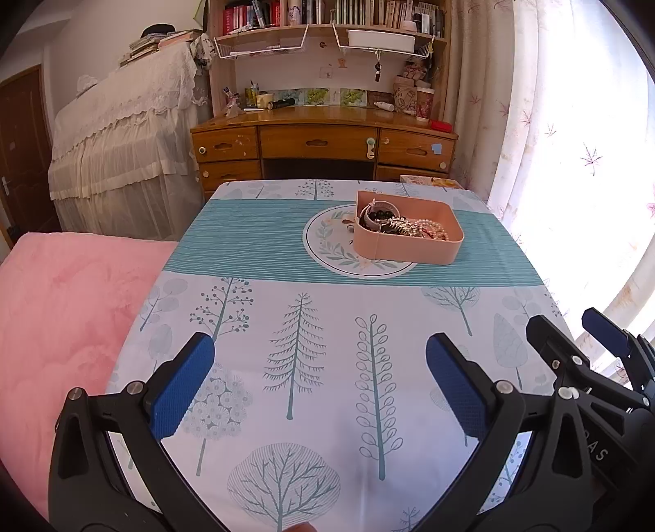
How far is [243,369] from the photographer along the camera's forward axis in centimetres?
23.9

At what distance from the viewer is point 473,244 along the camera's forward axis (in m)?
0.398

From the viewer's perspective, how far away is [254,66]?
3.759 feet

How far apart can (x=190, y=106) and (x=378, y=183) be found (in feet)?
3.520

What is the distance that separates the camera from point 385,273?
0.347 meters

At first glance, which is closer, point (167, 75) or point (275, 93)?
point (167, 75)

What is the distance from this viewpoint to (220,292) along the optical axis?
321mm

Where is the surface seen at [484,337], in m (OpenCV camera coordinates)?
(0.206, 0.102, 0.257)

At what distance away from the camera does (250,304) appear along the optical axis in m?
0.306

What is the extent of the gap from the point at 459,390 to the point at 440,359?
0.020m

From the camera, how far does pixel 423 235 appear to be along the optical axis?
1.288 ft

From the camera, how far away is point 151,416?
0.054 metres

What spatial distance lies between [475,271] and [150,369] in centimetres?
47.6

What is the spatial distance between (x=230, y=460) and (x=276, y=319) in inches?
6.80

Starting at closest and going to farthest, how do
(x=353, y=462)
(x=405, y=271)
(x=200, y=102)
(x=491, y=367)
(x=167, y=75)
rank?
(x=353, y=462) → (x=491, y=367) → (x=405, y=271) → (x=167, y=75) → (x=200, y=102)

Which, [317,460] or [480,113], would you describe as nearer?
[317,460]

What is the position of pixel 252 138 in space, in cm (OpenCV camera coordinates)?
(-29.3, -50.3, 95.7)

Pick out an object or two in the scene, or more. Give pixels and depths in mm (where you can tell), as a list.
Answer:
- pink rectangular tray (403,247): 349 mm
- wooden desk (323,143): 955 mm
- round printed mat (327,242): 401 mm
- table (286,335): 274 mm
- pink blanket (61,319)
- pearl bracelet (433,228)
